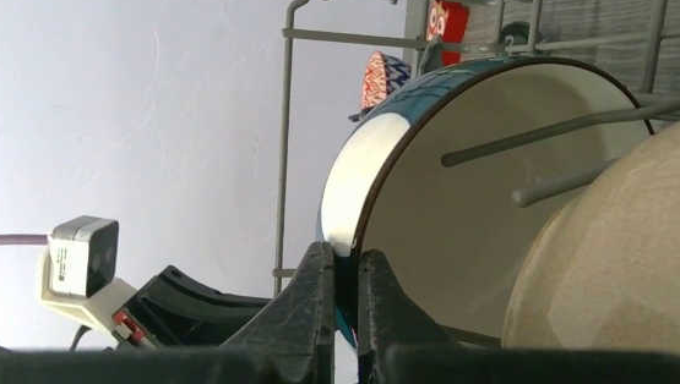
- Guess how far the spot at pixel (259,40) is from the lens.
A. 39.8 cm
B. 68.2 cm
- B
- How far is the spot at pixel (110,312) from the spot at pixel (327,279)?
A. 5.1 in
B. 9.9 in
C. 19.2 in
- B
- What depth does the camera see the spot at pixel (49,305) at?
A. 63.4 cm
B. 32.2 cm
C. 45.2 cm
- B
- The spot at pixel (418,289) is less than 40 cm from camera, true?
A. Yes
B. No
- A
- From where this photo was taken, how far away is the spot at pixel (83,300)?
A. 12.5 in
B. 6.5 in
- A
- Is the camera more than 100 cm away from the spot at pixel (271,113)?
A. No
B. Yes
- A
